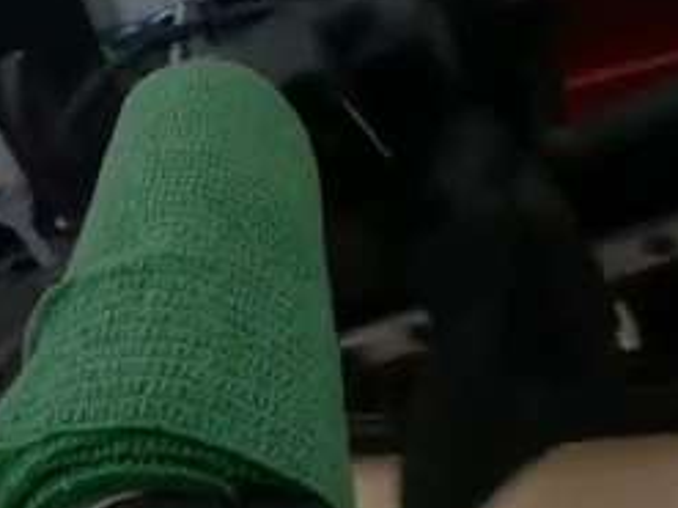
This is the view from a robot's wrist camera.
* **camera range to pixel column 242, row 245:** 128 millimetres
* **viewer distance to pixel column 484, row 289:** 206 millimetres
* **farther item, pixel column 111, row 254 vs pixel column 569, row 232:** pixel column 569, row 232
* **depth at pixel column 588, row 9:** 1827 millimetres
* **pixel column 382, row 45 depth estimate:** 229 millimetres
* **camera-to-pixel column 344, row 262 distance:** 250 millimetres
